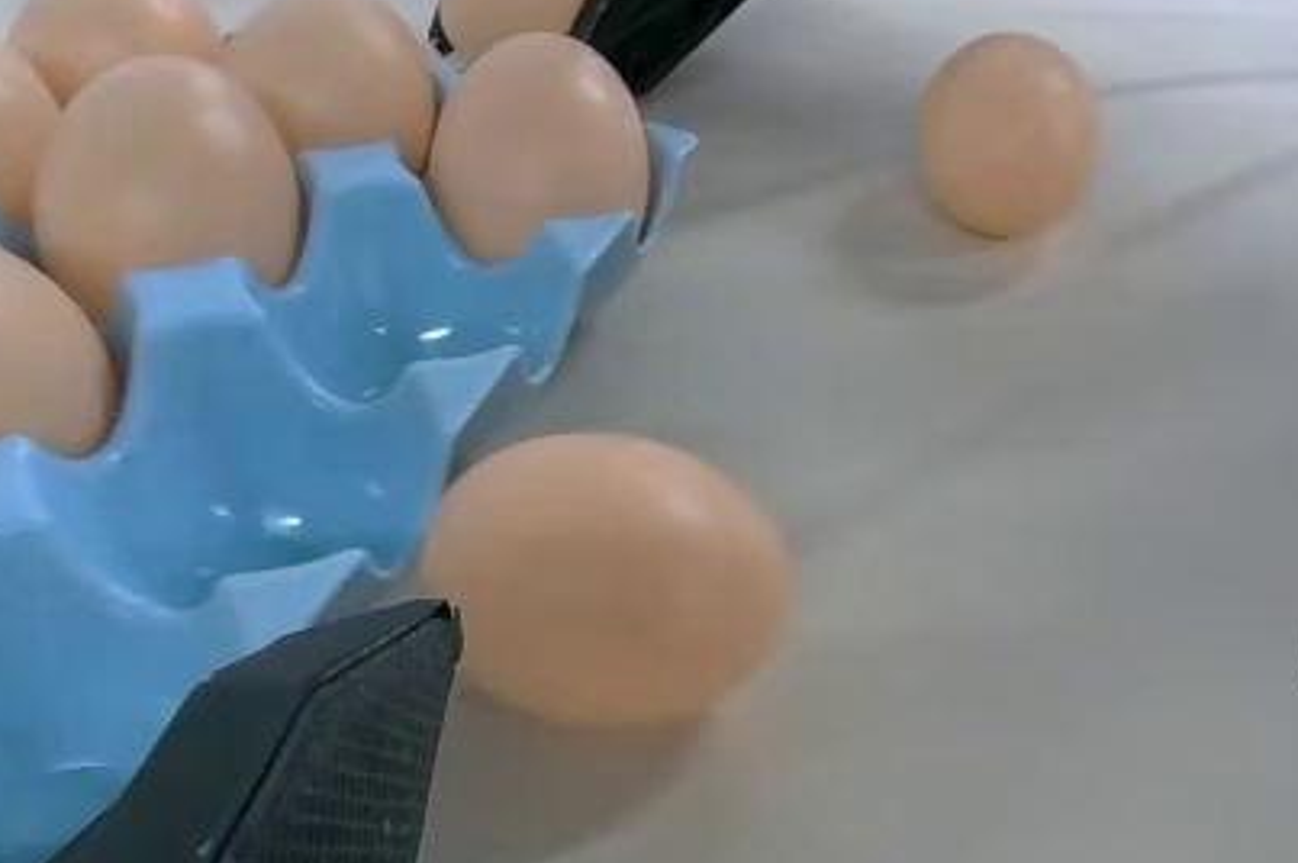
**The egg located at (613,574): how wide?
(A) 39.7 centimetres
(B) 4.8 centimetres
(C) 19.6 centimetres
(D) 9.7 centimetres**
(B) 4.8 centimetres

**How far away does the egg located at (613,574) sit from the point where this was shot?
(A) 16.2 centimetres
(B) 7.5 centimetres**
(A) 16.2 centimetres

